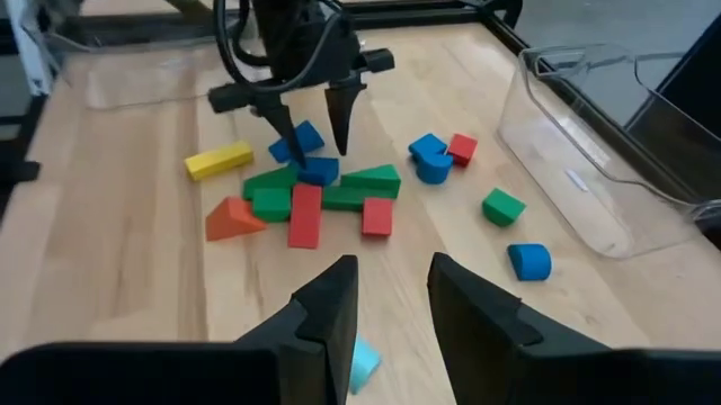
So how far away from us is the spot at pixel (681, 44) in this picture? about 255.2 cm
How much distance separates the camera from the cyan block at (363, 362)? about 28.3 cm
Compute the depth of the spot at pixel (292, 201) in camera coordinates. about 37.6 cm
Straight-line distance, the cyan block at (363, 362) to the spot at pixel (179, 26)? about 59.0 cm
Depth of the spot at pixel (418, 236) from the viewer? about 38.4 cm
distance from the spot at pixel (581, 314) to the spot at pixel (292, 201)? about 29.9 cm
Determine whether the spot at pixel (581, 314) or the spot at pixel (274, 149) is closer to the camera. the spot at pixel (581, 314)
which one closer to camera, the spot at pixel (466, 143) or the spot at pixel (179, 26)? the spot at pixel (466, 143)
